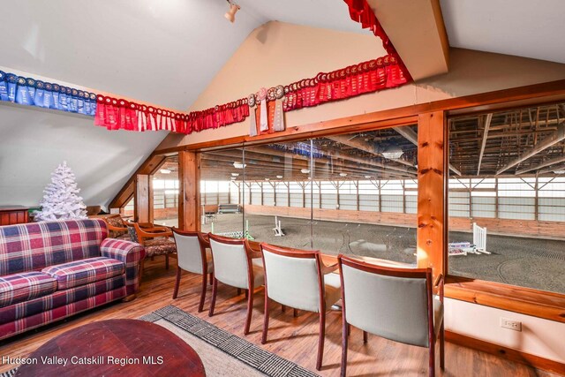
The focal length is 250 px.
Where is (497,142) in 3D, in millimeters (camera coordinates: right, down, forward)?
(3500, -747, 3996)

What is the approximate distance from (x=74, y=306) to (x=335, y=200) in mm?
9208

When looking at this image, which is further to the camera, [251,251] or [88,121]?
[88,121]

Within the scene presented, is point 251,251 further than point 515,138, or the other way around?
point 515,138

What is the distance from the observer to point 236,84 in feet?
11.5

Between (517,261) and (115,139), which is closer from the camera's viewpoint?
(115,139)

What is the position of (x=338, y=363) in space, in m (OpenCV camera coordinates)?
(0.41, 1.29, 1.81)

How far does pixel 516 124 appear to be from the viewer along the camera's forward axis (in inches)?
123

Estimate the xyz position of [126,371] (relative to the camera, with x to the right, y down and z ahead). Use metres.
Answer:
(-0.72, 0.85, 1.14)

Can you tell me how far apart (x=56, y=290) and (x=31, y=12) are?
2554mm

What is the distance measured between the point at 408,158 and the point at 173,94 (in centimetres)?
366

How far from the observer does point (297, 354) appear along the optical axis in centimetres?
191

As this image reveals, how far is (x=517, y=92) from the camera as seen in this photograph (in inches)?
68.9

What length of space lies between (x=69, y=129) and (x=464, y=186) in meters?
8.19

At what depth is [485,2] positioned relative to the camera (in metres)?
1.16

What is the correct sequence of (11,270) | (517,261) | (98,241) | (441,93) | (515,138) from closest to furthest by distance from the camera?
(441,93), (11,270), (98,241), (515,138), (517,261)

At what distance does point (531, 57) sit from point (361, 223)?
8.67 metres

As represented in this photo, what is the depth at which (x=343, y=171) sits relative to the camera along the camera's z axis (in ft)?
23.1

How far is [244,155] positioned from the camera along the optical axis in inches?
177

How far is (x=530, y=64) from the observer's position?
1717mm

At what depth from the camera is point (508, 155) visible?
15.5 feet

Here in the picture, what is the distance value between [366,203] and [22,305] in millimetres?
8939

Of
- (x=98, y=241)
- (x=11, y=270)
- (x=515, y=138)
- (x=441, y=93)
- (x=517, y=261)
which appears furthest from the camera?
(x=517, y=261)
